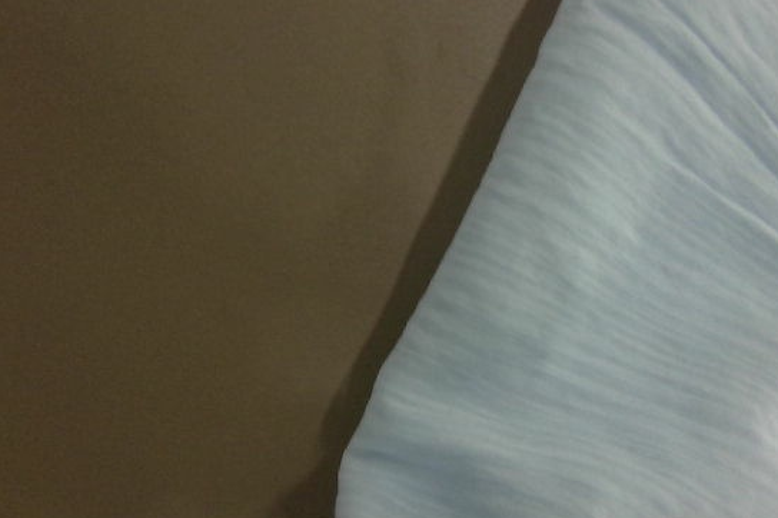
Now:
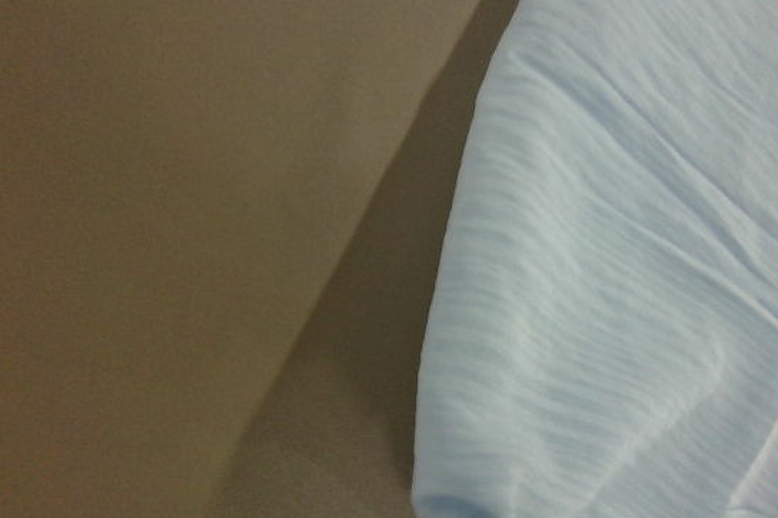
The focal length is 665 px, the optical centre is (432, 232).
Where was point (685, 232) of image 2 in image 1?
[773, 206]
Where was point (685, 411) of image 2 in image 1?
[768, 404]
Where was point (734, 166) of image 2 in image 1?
out of view
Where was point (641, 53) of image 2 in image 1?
[732, 3]
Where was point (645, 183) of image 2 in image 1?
[732, 150]
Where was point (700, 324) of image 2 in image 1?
out of view
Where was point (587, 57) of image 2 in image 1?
[674, 5]
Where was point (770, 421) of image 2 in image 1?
out of view
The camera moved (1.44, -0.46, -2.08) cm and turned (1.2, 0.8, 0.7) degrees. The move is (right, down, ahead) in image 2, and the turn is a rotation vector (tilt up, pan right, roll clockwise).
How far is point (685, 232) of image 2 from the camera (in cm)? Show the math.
Match in image 1: (773, 206)
Lens distortion: small
With the camera's turn undone = (773, 206) rotated by (-1.2, -0.8, -0.7) degrees = (761, 216)
Parallax in x = 761 − 685 = 76 px
Pixels from centre = 761 − 432 = 329 px
Depth = (focal length × move right − pixels from centre × move ahead) ÷ parallax = (665 × 1.44 − 329 × (-2.08)) ÷ 76 = (957.6 − (-684.32)) ÷ 76 = 1641.92 ÷ 76 = 21.6 cm
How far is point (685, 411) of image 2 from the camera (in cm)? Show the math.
Match in image 1: (768, 404)
Lens distortion: small
With the camera's turn undone = (768, 404) rotated by (-1.2, -0.8, -0.7) degrees = (760, 414)
Parallax in x = 760 − 685 = 75 px
Pixels from centre = 760 − 432 = 328 px
Depth = (focal length × move right − pixels from centre × move ahead) ÷ parallax = (665 × 1.44 − 328 × (-2.08)) ÷ 75 = (957.6 − (-682.24)) ÷ 75 = 1639.84 ÷ 75 = 21.9 cm
